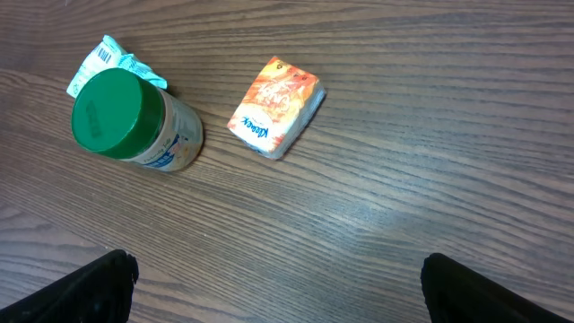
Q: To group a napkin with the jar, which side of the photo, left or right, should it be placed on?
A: left
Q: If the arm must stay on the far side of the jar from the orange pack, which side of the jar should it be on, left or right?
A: left
